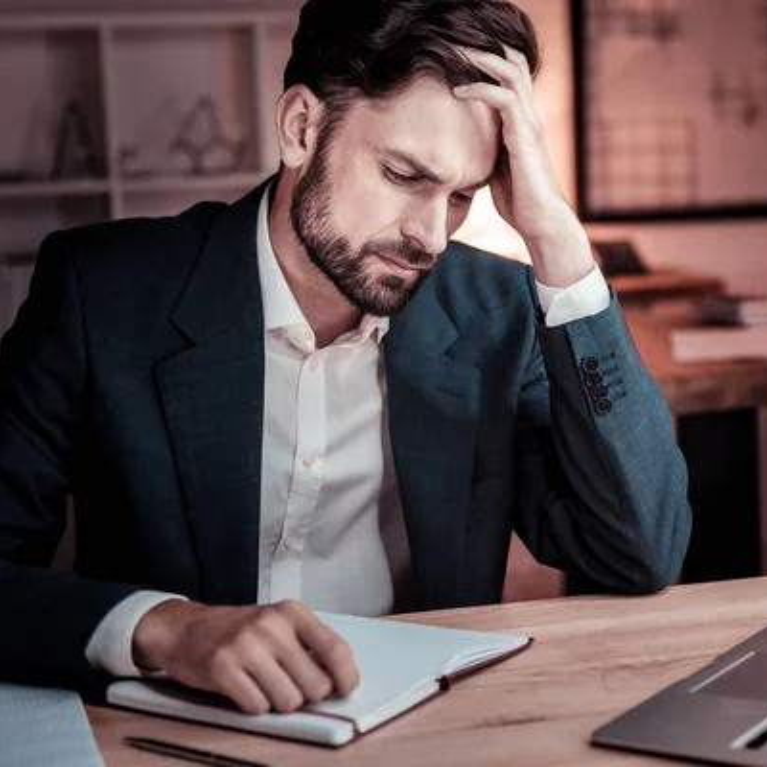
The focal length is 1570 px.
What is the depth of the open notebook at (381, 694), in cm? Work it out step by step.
Endpoints: (105, 697), (529, 638)
Actual size ≈ 34.6 cm
Size in the image = √((529 - 105)² + (697 - 638)²) = 428 px
Depth = focal length × actual size / size in the image = 1570 × 34.6 / 428 = 126.9 cm
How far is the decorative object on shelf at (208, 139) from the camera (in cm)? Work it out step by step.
Endpoints: (184, 115), (239, 169)
Actual size ≈ 25.0 cm
Size in the image = √((239 - 184)² + (169 - 115)²) = 77 px
Depth = focal length × actual size / size in the image = 1570 × 25.0 / 77 = 509.7 cm
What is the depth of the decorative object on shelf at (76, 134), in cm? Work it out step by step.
Endpoints: (73, 98), (73, 179)
Actual size ≈ 25.0 cm
Size in the image = 179 - 98 = 81 px
Depth = focal length × actual size / size in the image = 1570 × 25.0 / 81 = 484.6 cm
